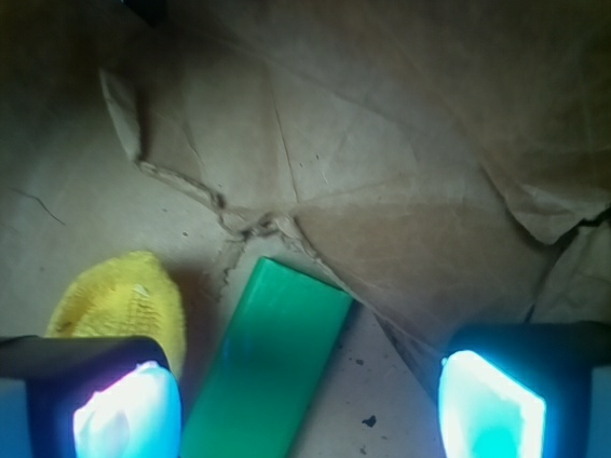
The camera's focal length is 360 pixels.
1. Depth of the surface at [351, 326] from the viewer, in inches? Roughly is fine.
around 4 inches
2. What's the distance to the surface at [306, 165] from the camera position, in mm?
around 118 millimetres
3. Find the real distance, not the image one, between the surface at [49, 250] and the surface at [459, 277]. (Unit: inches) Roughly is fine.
around 5 inches
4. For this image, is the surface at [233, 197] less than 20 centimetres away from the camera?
yes
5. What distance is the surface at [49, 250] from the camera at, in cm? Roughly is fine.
around 12 centimetres
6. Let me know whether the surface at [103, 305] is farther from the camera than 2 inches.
yes
